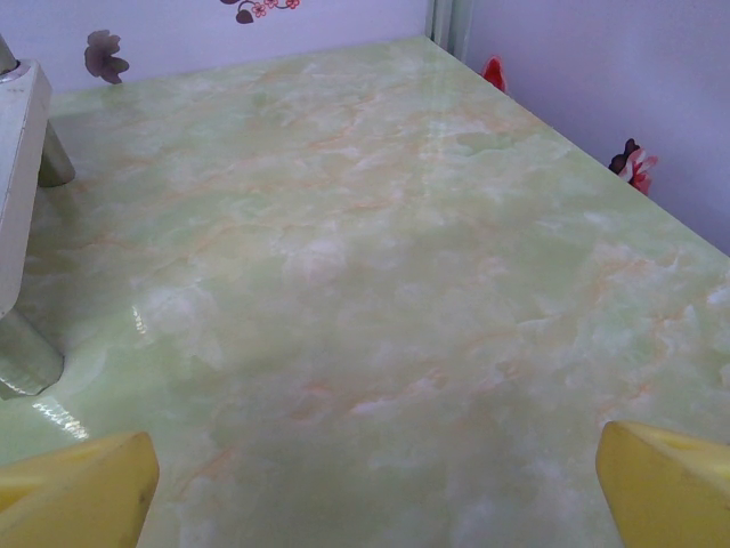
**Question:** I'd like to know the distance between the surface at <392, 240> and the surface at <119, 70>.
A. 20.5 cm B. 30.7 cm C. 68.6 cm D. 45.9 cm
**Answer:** B.

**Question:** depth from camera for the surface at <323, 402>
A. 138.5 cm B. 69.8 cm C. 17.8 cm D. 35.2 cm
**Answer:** C.

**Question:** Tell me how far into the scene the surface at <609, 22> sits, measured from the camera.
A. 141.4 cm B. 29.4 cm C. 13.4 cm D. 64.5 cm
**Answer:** B.

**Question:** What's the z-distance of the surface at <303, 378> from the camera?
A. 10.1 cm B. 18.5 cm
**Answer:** B.

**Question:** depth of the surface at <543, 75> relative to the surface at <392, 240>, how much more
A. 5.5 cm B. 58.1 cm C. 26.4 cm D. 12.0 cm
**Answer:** D.

